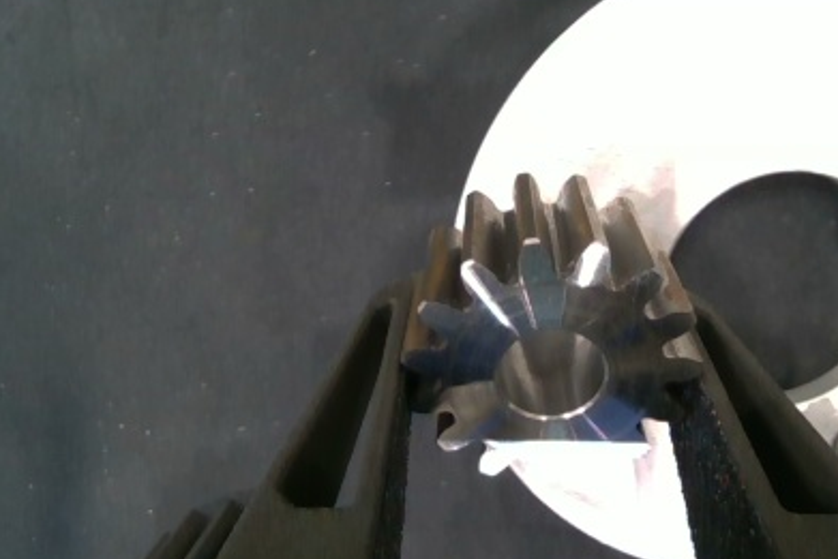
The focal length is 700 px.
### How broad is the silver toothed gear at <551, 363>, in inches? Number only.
1.5

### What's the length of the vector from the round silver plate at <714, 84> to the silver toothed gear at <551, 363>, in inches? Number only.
2.8

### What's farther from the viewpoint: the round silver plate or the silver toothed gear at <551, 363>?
round silver plate

